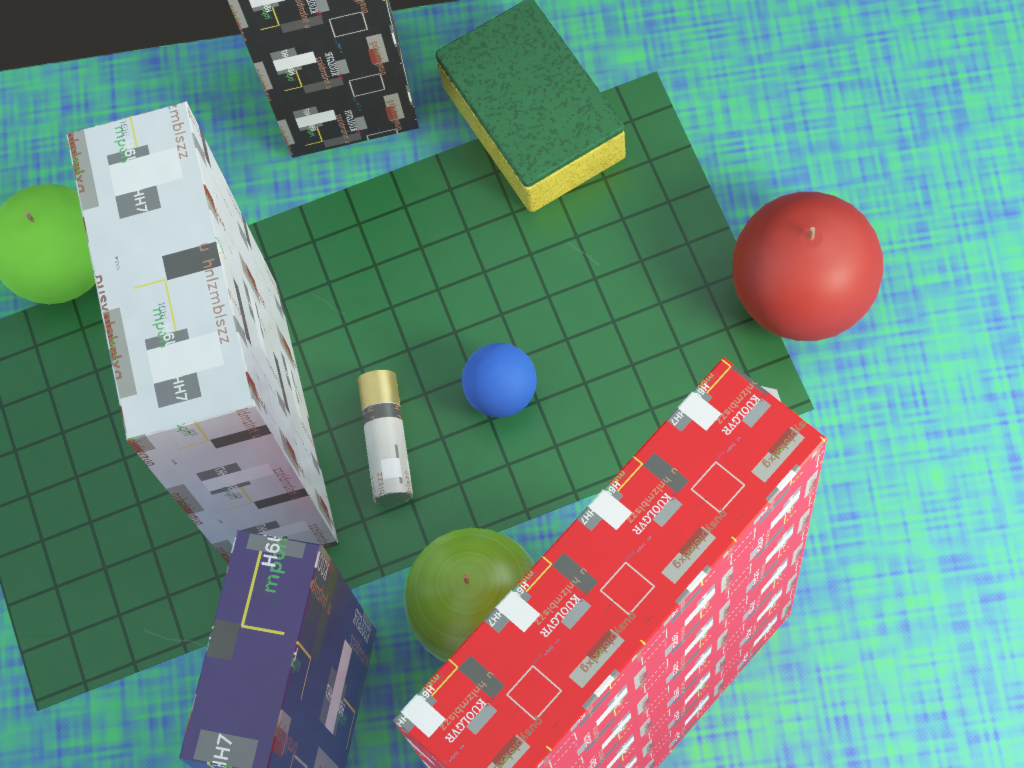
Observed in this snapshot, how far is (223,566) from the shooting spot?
1.048 metres

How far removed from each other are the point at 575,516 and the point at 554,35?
0.271 metres

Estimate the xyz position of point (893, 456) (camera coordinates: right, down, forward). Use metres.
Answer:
(0.201, 0.038, 1.040)

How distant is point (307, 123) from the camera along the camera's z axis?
3.601ft

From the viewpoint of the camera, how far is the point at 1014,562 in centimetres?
101.5

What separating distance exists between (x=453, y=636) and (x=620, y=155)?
300 millimetres

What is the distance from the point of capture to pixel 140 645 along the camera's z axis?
103.7 centimetres

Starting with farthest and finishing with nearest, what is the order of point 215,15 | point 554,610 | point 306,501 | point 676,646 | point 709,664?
point 215,15 → point 306,501 → point 709,664 → point 676,646 → point 554,610

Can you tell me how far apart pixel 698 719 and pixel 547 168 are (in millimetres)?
306

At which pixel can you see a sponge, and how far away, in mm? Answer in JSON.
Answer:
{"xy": [531, 104], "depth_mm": 1086}

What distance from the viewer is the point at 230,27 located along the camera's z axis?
5.509 ft

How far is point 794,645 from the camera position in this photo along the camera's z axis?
3.310 ft

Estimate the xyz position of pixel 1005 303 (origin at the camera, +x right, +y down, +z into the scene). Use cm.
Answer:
(26.6, -4.3, 106.4)

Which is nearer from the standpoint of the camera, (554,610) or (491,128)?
(554,610)

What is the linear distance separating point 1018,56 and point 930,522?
0.281 meters

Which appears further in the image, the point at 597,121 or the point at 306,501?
the point at 597,121

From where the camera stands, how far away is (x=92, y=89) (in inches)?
45.57

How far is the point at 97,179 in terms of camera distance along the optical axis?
34.90 inches

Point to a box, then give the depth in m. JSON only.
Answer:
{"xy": [197, 333], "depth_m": 0.856}
